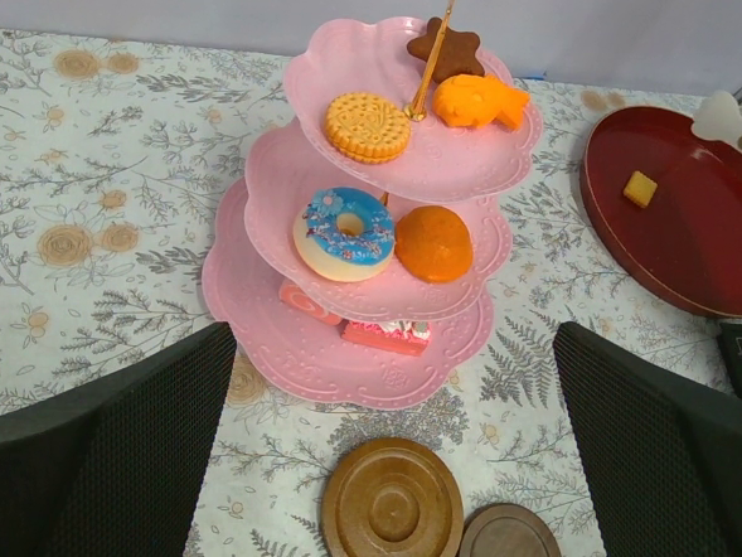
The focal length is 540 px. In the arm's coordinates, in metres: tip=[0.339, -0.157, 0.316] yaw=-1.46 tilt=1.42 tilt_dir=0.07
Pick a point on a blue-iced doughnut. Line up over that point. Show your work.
Blue-iced doughnut: at (344, 226)
Going straight down, the gripper lands at: (282, 486)
Error right in the picture ~ 0.010 m
Error up in the picture ~ 0.146 m
Picture right, in the arm's axes = (cos(yaw), sin(yaw)) = (cos(-1.46), sin(-1.46)) = (0.111, -0.994)
Picture up, in the arm's axes = (-sin(yaw), cos(yaw)) = (0.994, 0.111)
Move = error right * picture right + error up * picture up = 0.010 * (0.111, -0.994) + 0.146 * (0.994, 0.111) = (0.146, 0.006) m
Target = tip + move = (0.339, -0.157) + (0.146, 0.006) = (0.485, -0.151) m
Length of the move = sqrt(0.146**2 + 0.006**2) = 0.146 m
Already lined up (within 0.02 m)? 0.146 >= 0.02, so no
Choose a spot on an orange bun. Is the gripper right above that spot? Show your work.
Orange bun: at (433, 242)
Going straight down, the gripper lands at: (282, 486)
Error right in the picture ~ 0.075 m
Error up in the picture ~ 0.148 m
Picture right, in the arm's axes = (cos(yaw), sin(yaw)) = (cos(-1.46), sin(-1.46)) = (0.111, -0.994)
Picture up, in the arm's axes = (-sin(yaw), cos(yaw)) = (0.994, 0.111)
Move = error right * picture right + error up * picture up = 0.075 * (0.111, -0.994) + 0.148 * (0.994, 0.111) = (0.155, -0.058) m
Target = tip + move = (0.339, -0.157) + (0.155, -0.058) = (0.494, -0.215) m
Length of the move = sqrt(0.155**2 + (-0.058)**2) = 0.165 m
Lined up (within 0.02 m)? 0.165 >= 0.02, so no
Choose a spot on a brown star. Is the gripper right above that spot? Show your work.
Brown star: at (459, 62)
Going straight down, the gripper lands at: (282, 486)
Error right in the picture ~ 0.060 m
Error up in the picture ~ 0.222 m
Picture right, in the arm's axes = (cos(yaw), sin(yaw)) = (cos(-1.46), sin(-1.46)) = (0.111, -0.994)
Picture up, in the arm's axes = (-sin(yaw), cos(yaw)) = (0.994, 0.111)
Move = error right * picture right + error up * picture up = 0.060 * (0.111, -0.994) + 0.222 * (0.994, 0.111) = (0.227, -0.035) m
Target = tip + move = (0.339, -0.157) + (0.227, -0.035) = (0.566, -0.192) m
Length of the move = sqrt(0.227**2 + (-0.035)**2) = 0.230 m
Lined up (within 0.02 m)? 0.230 >= 0.02, so no
